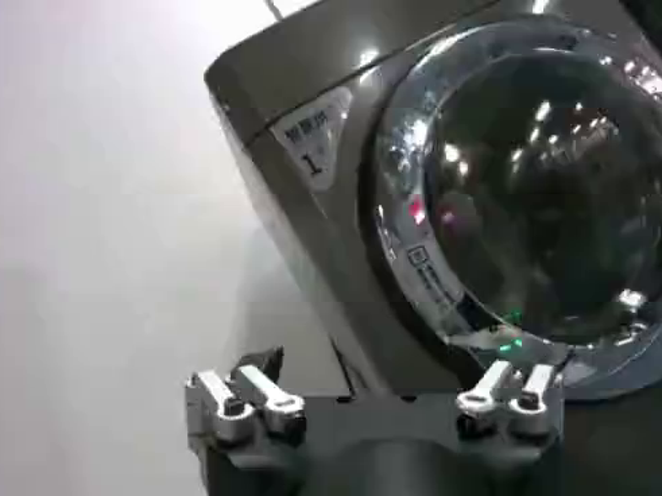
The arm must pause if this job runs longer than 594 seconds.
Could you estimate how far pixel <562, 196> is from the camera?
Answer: 64.4 cm
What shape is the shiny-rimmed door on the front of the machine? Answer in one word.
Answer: Round
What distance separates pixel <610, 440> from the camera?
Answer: 53.9 cm
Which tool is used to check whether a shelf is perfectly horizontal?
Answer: A spirit level
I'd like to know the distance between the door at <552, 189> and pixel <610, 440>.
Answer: 34.7 cm
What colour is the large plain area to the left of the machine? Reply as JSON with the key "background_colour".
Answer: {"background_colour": "white"}
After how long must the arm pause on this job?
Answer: The arm must pause if the job runs longer than 594 seconds.
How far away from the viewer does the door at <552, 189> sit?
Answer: 64.6 cm
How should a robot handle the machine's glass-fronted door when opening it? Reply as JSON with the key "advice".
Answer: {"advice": "Pull gently and slowly on the edge or handle, and avoid knocking the glass or scratching the shiny rim."}
